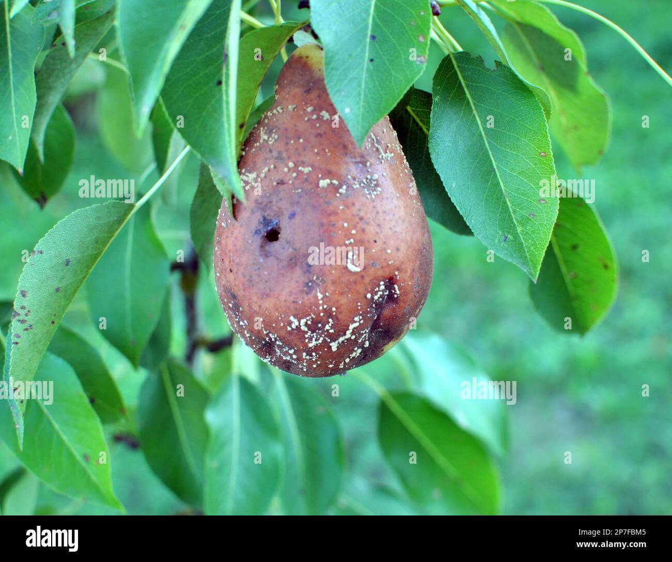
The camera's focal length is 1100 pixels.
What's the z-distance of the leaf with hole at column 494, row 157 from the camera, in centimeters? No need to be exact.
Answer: 31 centimeters.
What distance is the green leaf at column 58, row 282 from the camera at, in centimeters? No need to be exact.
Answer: 32 centimeters.
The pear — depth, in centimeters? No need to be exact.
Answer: 29 centimeters.
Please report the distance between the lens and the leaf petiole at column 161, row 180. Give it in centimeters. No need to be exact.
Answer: 33 centimeters.
